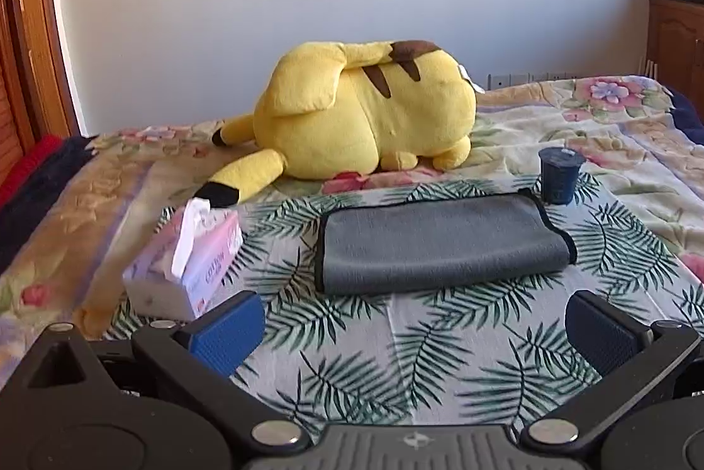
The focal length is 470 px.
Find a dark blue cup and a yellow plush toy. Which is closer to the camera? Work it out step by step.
Dark blue cup: pixel (558, 163), depth ≈ 62.0 cm
Yellow plush toy: pixel (338, 106), depth ≈ 72.9 cm
Comparison: 62.0 < 72.9
Closer to the camera: dark blue cup
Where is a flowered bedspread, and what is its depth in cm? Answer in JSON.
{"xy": [677, 186], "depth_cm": 71.3}
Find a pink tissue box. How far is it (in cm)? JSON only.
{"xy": [156, 297], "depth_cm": 42.3}
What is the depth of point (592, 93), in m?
1.06
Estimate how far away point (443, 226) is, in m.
0.59
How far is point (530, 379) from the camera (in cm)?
37.5
